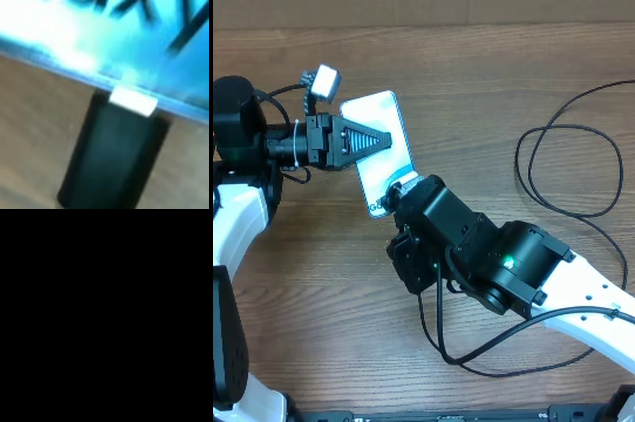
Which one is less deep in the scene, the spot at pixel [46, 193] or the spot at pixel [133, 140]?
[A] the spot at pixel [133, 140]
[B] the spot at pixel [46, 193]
A
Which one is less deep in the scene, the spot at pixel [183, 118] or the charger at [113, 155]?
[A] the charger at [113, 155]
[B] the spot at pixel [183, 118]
A
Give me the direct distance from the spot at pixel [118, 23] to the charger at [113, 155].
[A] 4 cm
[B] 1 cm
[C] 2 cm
C
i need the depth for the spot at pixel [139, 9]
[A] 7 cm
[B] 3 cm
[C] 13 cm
A
